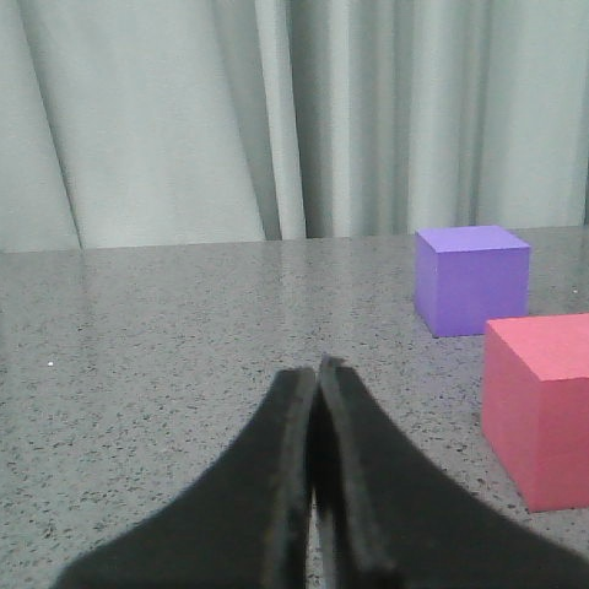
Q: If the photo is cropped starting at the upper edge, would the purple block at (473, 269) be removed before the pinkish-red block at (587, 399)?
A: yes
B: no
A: A: yes
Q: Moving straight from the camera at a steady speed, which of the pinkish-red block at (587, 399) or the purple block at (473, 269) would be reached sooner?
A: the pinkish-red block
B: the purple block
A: A: the pinkish-red block
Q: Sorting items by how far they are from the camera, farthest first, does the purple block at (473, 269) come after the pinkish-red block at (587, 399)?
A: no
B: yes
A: A: no
